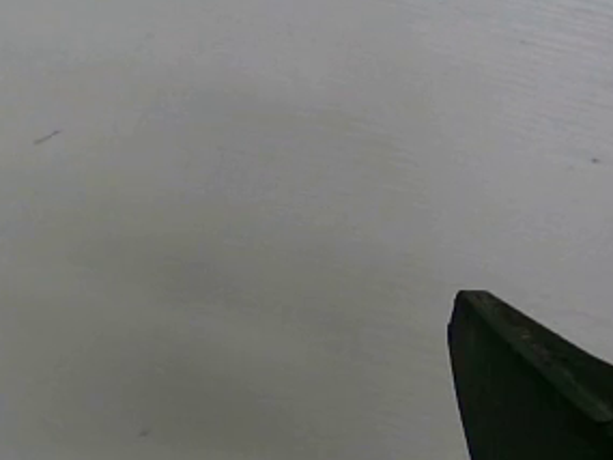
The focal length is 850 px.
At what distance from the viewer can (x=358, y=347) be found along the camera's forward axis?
0.35 m

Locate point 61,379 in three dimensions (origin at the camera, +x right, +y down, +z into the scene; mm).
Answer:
(-108, 66, 367)

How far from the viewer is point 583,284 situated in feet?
1.12

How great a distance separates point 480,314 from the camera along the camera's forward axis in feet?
0.43

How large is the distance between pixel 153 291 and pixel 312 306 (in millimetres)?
67

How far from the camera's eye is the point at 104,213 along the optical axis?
35.0 cm

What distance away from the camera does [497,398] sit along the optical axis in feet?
0.41

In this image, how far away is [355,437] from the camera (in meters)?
0.36

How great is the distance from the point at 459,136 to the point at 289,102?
68 millimetres

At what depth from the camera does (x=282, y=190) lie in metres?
0.34

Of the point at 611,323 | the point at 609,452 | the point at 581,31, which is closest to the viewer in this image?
the point at 609,452

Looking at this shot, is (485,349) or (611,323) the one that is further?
(611,323)

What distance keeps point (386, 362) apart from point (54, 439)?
0.499ft

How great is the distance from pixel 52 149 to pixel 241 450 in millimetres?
153

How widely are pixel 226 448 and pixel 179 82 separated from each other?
15.8 centimetres

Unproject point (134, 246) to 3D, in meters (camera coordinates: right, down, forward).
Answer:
(-0.073, 0.007, 0.352)

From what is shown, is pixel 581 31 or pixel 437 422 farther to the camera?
pixel 437 422

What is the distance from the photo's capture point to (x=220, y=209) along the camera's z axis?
346 millimetres

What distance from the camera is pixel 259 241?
34.8 centimetres

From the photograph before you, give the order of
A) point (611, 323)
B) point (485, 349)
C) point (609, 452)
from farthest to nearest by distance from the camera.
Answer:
point (611, 323)
point (485, 349)
point (609, 452)

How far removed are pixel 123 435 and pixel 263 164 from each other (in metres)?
0.14

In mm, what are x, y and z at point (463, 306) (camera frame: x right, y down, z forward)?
(26, 13, 145)

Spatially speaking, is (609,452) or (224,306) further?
(224,306)
